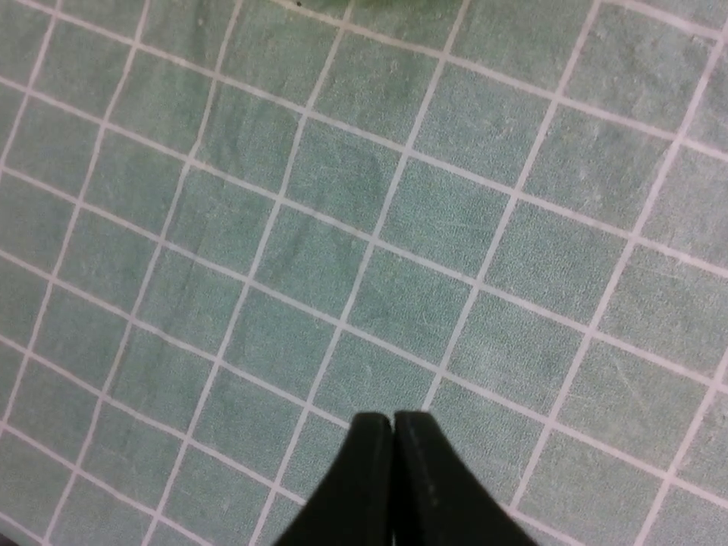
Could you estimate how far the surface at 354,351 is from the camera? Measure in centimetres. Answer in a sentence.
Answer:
Seen from the camera, the surface at 354,351 lies at a depth of 30cm.
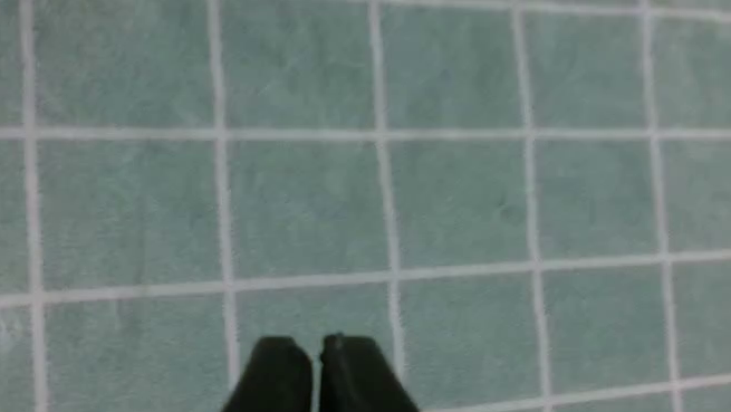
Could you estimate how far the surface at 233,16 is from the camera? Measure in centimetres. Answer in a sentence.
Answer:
Seen from the camera, the surface at 233,16 lies at a depth of 26cm.
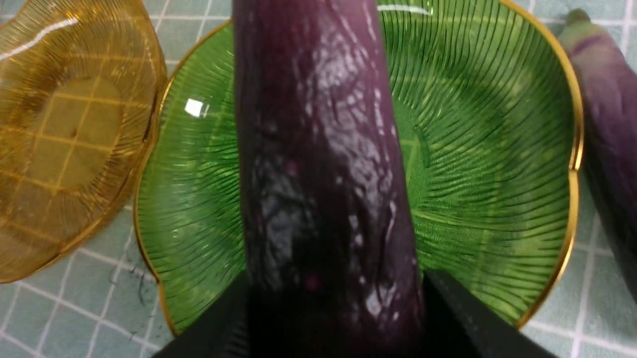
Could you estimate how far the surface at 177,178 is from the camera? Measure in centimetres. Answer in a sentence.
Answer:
Seen from the camera, the surface at 177,178 lies at a depth of 29cm.
